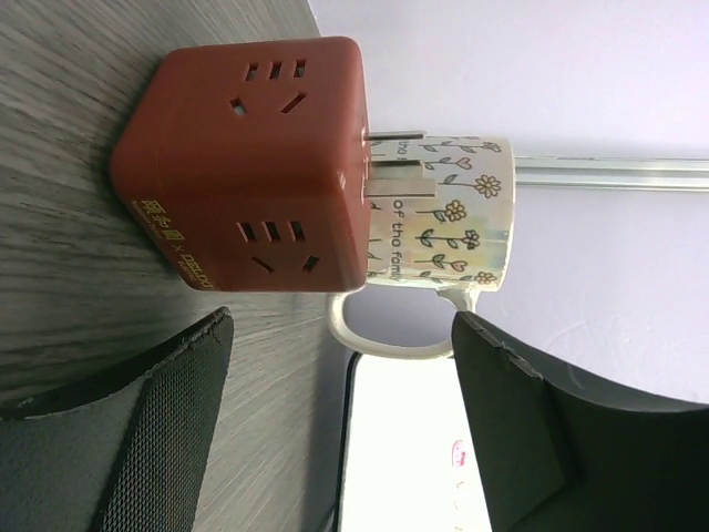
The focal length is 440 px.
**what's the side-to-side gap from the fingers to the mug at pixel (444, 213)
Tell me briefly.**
Roughly 1.9 inches right.

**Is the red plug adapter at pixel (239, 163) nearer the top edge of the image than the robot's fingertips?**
Yes.

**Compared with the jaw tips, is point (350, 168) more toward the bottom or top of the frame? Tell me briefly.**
Point (350, 168) is closer to the top edge than the jaw tips.

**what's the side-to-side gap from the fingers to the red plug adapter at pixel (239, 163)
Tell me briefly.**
Roughly 0.9 inches left.

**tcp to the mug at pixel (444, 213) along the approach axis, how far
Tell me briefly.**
3.0 inches or so.

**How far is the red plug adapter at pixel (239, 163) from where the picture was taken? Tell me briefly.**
Roughly 3.9 inches.

